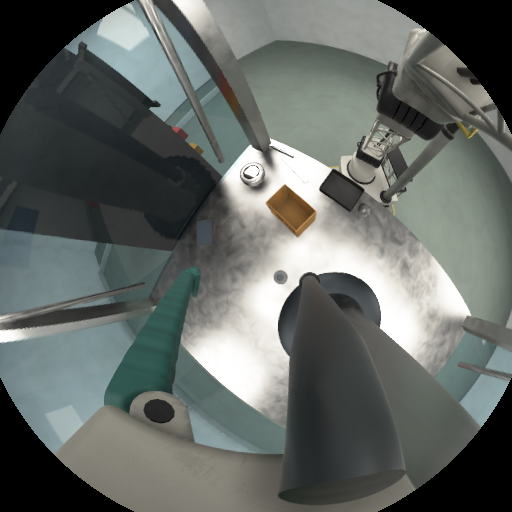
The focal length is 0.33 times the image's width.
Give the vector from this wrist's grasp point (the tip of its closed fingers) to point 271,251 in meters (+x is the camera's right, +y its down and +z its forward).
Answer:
(0.067, -0.084, 0.383)

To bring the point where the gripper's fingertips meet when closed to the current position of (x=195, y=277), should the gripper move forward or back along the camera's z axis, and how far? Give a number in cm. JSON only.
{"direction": "back", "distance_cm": 4.3}

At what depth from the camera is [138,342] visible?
0.06m

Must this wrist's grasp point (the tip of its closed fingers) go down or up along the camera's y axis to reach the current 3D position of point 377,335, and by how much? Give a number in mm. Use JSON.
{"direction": "down", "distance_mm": 75}

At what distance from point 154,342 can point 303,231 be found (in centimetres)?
63.1

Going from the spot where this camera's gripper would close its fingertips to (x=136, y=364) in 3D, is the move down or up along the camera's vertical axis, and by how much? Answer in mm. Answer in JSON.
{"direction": "up", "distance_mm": 22}

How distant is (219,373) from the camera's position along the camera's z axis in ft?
2.35

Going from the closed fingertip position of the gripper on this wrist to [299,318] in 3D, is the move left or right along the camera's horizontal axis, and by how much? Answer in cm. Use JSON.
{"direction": "right", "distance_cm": 2.3}

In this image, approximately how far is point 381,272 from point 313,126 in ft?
6.38

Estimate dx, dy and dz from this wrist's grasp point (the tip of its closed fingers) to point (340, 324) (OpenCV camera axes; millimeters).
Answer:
(29, -47, -255)

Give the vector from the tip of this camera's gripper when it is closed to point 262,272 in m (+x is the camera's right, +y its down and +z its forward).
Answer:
(0.031, 0.001, 0.389)

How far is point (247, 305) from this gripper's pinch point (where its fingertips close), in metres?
0.42

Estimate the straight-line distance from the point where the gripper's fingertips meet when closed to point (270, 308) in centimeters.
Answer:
40.4

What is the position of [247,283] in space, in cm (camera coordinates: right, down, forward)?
(-3.5, 11.4, 70.0)

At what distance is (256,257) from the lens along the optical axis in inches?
27.37

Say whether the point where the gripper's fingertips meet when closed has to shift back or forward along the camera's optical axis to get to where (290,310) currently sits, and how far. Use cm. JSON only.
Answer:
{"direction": "forward", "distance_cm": 33.0}

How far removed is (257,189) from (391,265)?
65.5cm

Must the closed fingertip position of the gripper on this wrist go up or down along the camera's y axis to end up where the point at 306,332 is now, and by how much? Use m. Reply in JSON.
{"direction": "up", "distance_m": 0.044}

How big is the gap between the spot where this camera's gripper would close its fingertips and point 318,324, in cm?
25.7

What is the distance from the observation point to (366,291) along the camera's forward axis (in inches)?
21.69
